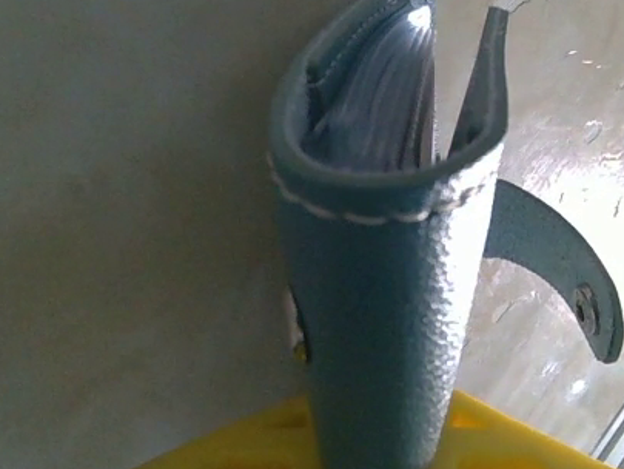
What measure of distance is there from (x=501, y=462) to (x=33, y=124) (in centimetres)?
7.2

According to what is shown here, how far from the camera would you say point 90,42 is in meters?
0.081

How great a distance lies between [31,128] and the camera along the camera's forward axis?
0.081m

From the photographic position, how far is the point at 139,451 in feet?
0.360

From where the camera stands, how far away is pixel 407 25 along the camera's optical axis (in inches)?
4.10

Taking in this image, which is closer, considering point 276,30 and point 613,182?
point 276,30

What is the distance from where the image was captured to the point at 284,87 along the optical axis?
0.096 meters

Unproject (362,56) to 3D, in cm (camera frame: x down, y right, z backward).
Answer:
(-3.0, 0.9, -10.2)

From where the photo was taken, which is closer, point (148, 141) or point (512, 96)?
point (148, 141)

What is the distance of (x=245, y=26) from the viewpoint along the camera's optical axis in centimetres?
9.2

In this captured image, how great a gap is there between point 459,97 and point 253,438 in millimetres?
81

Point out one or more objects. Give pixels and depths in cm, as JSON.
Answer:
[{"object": "card holder", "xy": [376, 292], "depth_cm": 5.3}]

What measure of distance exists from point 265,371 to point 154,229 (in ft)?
0.130

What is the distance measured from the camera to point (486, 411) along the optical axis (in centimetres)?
8.0

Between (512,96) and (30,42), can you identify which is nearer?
(30,42)

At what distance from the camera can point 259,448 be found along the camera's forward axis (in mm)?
76

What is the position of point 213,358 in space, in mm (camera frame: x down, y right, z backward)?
(22, -17, -112)

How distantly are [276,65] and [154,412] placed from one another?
0.205 ft
